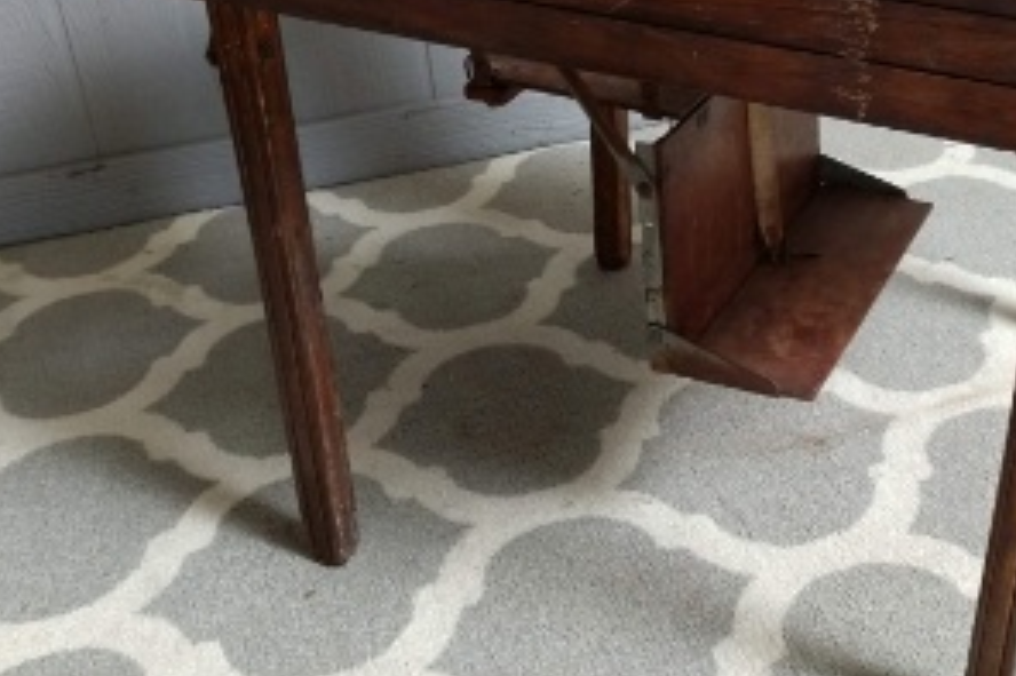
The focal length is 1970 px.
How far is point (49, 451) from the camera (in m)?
1.742
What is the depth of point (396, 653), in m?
1.488
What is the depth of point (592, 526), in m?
1.623
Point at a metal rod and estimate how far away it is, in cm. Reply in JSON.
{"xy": [605, 128], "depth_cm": 145.9}
